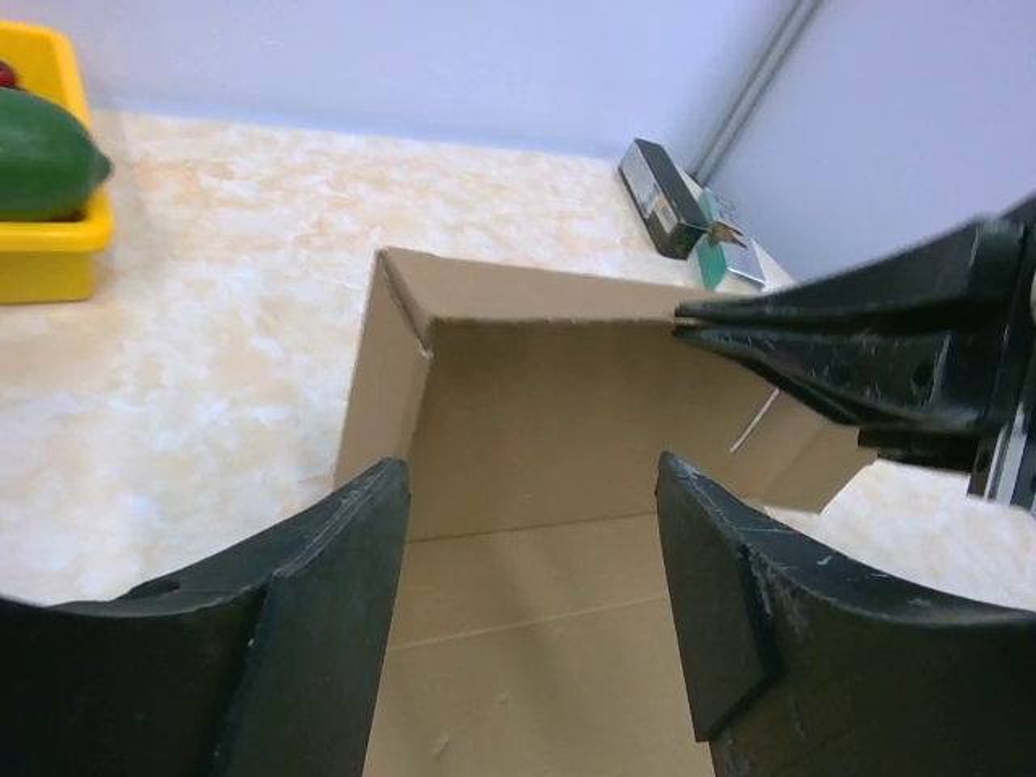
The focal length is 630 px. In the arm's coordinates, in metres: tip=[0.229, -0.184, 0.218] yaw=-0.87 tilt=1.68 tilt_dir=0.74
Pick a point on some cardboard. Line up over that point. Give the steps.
Cardboard: at (530, 392)
Where the gripper would land: (369, 746)
Offset right in the image ≈ 0.027 m
Offset up in the image ≈ 0.111 m
Image right, in the arm's axes = (cos(yaw), sin(yaw)) = (cos(-0.87), sin(-0.87)) = (0.645, -0.764)
Image up, in the arm's axes = (-sin(yaw), cos(yaw)) = (0.764, 0.645)
Move = offset right * image right + offset up * image up = 0.027 * (0.645, -0.764) + 0.111 * (0.764, 0.645) = (0.102, 0.051) m
New position = tip + move = (0.229, -0.184) + (0.102, 0.051) = (0.331, -0.133) m
Length of the move = sqrt(0.102^2 + 0.051^2) = 0.114 m
Already lined up (within 0.02 m)? 0.114 >= 0.02, so no
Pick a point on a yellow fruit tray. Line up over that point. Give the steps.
Yellow fruit tray: at (44, 258)
Where the gripper would land: (369, 746)
Offset right in the image ≈ -0.231 m
Offset up in the image ≈ 0.207 m
Image right, in the arm's axes = (cos(yaw), sin(yaw)) = (cos(-0.87), sin(-0.87)) = (0.645, -0.764)
Image up, in the arm's axes = (-sin(yaw), cos(yaw)) = (0.764, 0.645)
Move = offset right * image right + offset up * image up = -0.231 * (0.645, -0.764) + 0.207 * (0.764, 0.645) = (0.009, 0.310) m
New position = tip + move = (0.229, -0.184) + (0.009, 0.310) = (0.238, 0.126) m
Length of the move = sqrt(0.009^2 + 0.310^2) = 0.310 m
Already lined up (within 0.02 m)? 0.310 >= 0.02, so no
